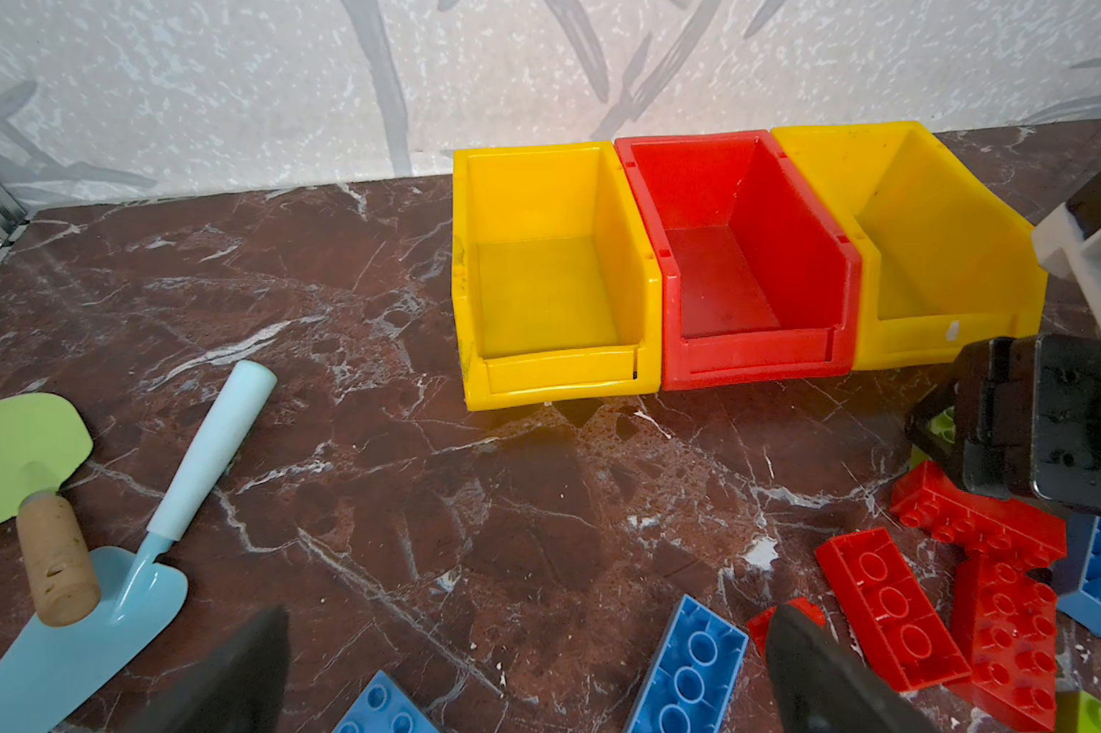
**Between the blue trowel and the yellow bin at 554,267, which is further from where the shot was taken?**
When the yellow bin at 554,267 and the blue trowel are compared by camera distance, the farther is the yellow bin.

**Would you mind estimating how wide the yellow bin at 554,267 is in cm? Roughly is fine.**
The estimated width of the yellow bin at 554,267 is 12 cm.

